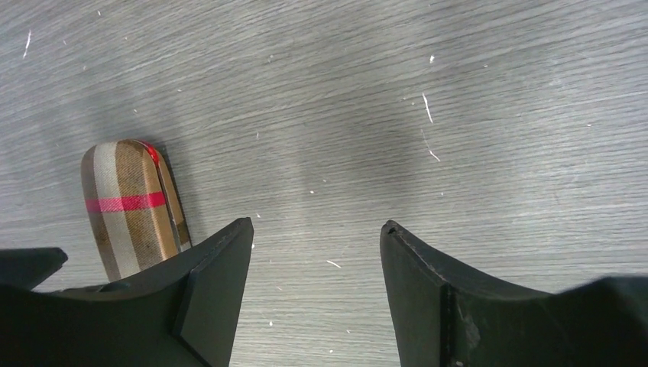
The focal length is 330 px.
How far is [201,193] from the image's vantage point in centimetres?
24.2

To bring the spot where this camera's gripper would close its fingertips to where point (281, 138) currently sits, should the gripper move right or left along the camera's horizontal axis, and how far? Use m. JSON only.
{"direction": "left", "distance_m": 0.021}

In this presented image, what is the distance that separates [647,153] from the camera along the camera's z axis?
0.500 feet

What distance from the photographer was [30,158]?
0.965 feet

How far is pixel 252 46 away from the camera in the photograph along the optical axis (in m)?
0.201

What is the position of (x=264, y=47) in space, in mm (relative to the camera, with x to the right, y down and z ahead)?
(-33, -84, 199)

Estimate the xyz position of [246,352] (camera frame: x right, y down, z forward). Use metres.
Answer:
(-0.060, 0.133, 0.266)

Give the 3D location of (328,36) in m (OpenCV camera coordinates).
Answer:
(0.005, -0.085, 0.186)

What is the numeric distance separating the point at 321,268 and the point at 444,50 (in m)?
0.151

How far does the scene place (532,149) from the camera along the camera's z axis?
16.7 cm

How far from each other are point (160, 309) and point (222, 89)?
176 mm

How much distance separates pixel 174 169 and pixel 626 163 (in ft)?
0.881

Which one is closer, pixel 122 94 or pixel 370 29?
pixel 370 29

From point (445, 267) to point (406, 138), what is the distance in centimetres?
10.9

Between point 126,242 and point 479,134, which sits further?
point 126,242

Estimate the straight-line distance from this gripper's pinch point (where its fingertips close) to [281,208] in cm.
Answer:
7.7

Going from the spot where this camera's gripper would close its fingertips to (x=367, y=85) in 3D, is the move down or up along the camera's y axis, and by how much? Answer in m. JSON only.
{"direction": "up", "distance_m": 0.076}

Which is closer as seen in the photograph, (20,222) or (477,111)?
(477,111)

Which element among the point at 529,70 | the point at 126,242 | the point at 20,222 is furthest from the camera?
the point at 20,222

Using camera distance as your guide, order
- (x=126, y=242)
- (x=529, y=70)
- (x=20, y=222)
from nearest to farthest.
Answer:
(x=529, y=70)
(x=126, y=242)
(x=20, y=222)

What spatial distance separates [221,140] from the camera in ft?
0.738

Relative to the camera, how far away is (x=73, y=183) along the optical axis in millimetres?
284

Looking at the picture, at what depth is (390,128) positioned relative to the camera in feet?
0.614

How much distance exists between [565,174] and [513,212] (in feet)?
0.100

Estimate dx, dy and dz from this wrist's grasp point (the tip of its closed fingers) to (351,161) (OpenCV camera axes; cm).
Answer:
(2.2, -3.4, 5.0)

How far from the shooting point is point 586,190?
0.164 meters

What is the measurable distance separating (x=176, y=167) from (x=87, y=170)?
0.185 feet
